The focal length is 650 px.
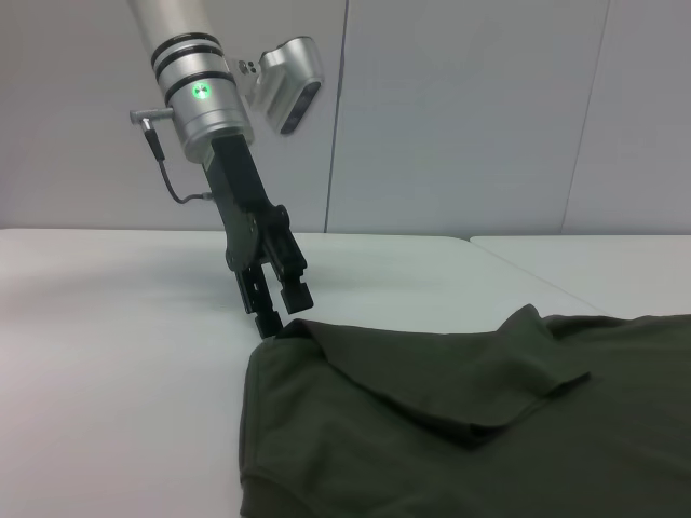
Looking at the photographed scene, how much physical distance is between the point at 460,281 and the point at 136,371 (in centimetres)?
40.1

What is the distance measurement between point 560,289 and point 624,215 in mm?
402

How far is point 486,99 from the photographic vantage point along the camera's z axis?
36.35 inches

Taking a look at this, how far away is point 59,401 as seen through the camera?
1.345 ft

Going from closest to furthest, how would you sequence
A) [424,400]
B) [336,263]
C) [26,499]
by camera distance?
[26,499] < [424,400] < [336,263]

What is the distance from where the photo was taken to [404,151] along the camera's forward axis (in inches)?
35.64

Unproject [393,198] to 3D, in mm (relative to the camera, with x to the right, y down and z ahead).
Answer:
(59, -88, 921)

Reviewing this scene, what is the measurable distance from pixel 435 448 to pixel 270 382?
0.12 m

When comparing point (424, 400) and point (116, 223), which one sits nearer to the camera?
point (424, 400)

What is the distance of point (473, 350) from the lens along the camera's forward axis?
1.726ft

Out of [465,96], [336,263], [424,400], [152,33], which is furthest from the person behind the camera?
[465,96]

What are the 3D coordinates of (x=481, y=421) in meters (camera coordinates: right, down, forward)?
(0.082, 0.103, 0.420)

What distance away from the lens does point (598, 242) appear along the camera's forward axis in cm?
101.3

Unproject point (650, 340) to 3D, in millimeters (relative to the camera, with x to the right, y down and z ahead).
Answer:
(273, 73, 605)

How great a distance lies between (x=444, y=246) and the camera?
89.7 centimetres

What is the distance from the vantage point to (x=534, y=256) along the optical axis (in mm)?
892

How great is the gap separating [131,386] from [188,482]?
0.367ft

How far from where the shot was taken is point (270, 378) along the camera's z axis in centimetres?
43.8

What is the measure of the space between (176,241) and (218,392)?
371mm

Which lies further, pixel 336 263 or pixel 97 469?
pixel 336 263

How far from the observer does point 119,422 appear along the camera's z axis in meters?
0.40

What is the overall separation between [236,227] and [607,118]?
0.70m

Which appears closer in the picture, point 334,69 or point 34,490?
point 34,490
